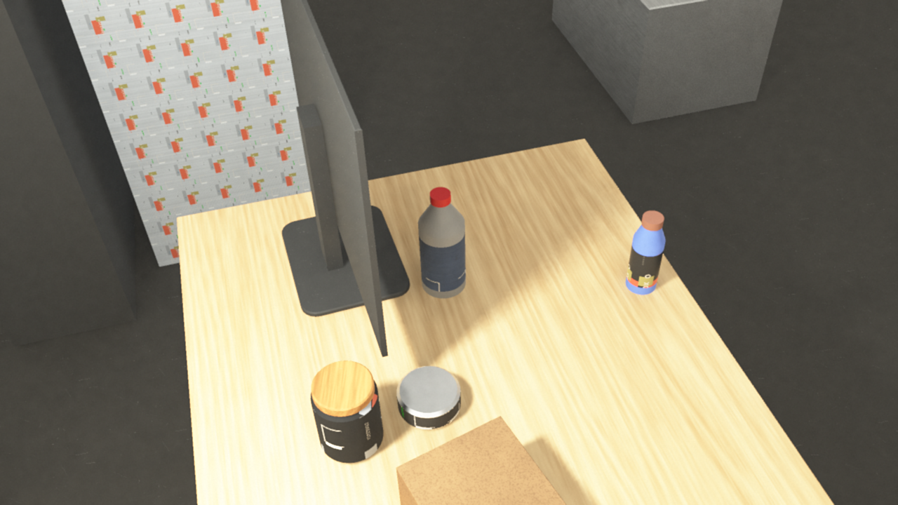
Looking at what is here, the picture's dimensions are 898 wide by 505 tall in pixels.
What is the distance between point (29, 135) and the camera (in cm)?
169.8

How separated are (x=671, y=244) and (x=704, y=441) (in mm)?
1229

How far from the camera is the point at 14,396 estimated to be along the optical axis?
6.385 ft

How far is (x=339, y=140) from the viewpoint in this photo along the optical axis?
99.5 cm

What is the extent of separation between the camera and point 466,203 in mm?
1447

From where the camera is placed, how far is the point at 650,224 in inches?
47.05

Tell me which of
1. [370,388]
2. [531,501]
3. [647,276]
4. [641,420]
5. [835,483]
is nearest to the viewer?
[531,501]

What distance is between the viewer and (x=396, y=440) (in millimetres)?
1103

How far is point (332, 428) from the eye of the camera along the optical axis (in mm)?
1025

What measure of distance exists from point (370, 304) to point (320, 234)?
263mm

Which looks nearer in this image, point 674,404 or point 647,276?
point 674,404

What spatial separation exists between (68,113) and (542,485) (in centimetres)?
141.0

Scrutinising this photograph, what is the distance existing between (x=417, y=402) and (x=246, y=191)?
1207mm

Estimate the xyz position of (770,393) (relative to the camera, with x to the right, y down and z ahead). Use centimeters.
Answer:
(72.4, 31.8, 190.1)

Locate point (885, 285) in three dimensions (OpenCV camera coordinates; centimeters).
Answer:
(110.1, 8.4, 213.3)

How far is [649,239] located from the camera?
3.970 ft

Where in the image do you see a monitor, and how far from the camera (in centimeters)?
(335, 193), 118.8 centimeters

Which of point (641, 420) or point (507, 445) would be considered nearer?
point (507, 445)
